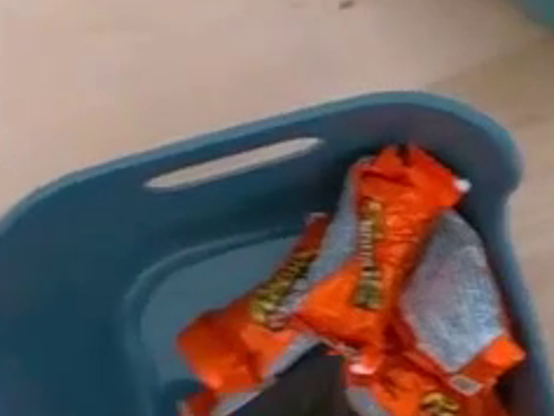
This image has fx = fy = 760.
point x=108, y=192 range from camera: 0.206 metres
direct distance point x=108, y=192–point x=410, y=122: 0.080 metres
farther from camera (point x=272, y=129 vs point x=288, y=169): point x=288, y=169
